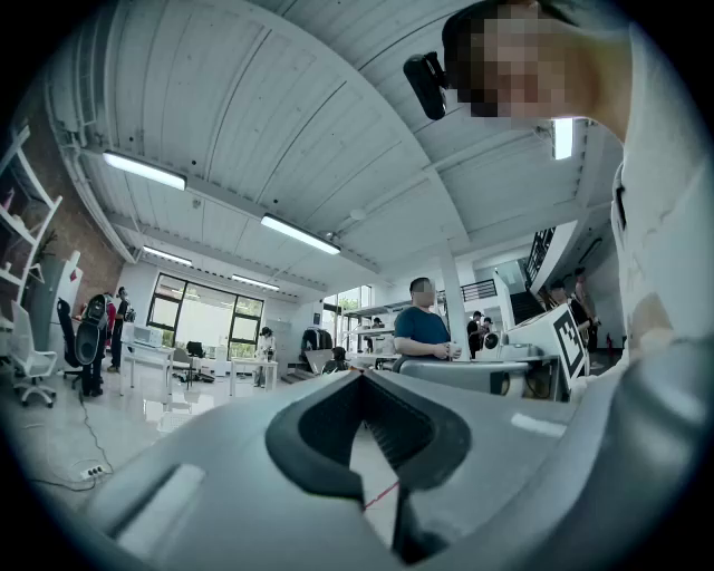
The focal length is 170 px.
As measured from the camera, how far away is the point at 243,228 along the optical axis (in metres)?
2.46

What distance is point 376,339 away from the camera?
2675mm

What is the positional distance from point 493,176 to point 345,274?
3595 millimetres

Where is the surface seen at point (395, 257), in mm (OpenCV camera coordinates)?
(777, -612, 3411)

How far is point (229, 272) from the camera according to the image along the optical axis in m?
4.16

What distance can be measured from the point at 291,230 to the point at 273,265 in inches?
84.52

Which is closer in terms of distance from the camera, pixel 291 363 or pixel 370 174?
pixel 370 174

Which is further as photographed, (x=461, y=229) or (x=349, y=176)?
(x=461, y=229)

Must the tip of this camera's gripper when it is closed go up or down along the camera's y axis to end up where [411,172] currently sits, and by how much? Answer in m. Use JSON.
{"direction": "up", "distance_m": 1.333}

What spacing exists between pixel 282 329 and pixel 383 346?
12.928 feet

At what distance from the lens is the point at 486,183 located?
1597mm

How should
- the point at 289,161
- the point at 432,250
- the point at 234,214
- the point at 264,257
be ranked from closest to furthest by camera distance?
the point at 289,161 → the point at 234,214 → the point at 432,250 → the point at 264,257

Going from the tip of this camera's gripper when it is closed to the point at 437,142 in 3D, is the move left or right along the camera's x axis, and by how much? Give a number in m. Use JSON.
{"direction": "right", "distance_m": 0.770}

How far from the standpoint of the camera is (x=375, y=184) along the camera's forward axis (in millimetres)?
1810

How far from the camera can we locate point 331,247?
2.44m

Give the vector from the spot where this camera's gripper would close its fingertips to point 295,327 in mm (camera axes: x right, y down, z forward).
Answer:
(-2343, 1468, 5815)

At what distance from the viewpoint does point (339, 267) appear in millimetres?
3892

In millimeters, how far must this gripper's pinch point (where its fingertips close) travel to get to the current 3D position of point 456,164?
2221

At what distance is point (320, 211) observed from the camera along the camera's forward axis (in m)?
2.23

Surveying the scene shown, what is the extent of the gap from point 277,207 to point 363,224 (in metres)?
1.29

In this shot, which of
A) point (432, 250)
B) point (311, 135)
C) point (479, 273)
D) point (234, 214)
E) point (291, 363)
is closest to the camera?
point (311, 135)

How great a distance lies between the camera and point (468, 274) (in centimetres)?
750.8

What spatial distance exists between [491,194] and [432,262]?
1.56 metres

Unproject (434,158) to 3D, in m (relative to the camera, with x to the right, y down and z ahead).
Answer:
(0.802, -1.343, 1.425)

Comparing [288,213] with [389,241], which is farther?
[389,241]

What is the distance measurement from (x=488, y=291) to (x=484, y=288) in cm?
22.9

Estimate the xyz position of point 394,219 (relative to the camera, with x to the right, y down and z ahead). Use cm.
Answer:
(54.0, -100.4, 237.1)
